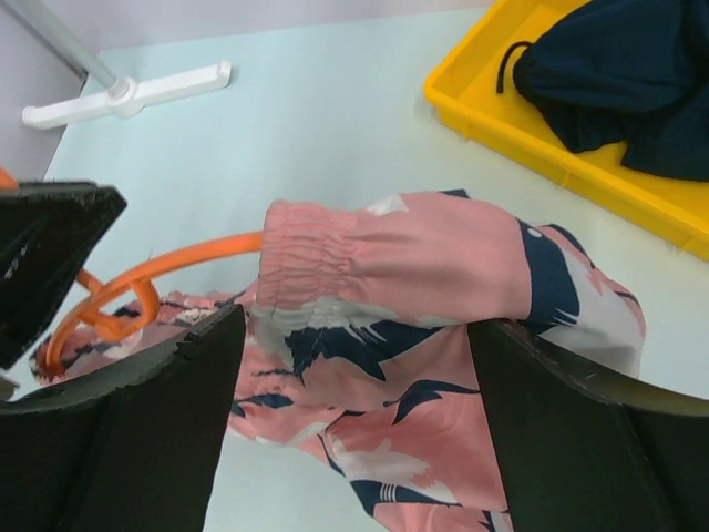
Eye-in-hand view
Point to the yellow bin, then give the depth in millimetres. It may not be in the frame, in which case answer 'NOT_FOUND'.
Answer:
(500, 132), 446 mm
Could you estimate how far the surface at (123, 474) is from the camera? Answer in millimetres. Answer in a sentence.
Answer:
The depth is 76 mm.
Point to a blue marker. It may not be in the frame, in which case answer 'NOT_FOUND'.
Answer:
NOT_FOUND
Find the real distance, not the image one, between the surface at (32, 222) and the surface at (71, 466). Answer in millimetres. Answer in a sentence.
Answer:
My estimate is 149 mm.
